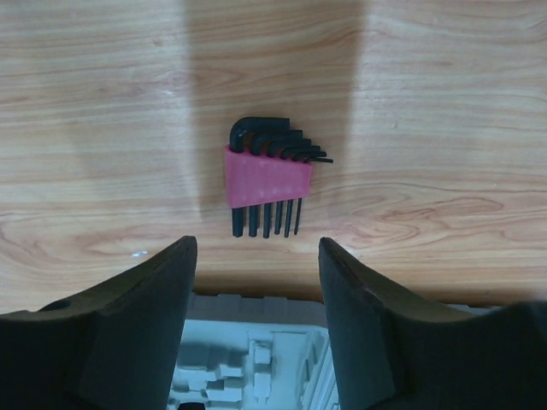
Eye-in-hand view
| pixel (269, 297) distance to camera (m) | 0.19 |
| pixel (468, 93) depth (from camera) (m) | 0.12 |
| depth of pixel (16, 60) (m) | 0.12 |
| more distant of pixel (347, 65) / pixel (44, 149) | pixel (44, 149) |
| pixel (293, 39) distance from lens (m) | 0.11 |
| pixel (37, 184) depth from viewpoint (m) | 0.15 |
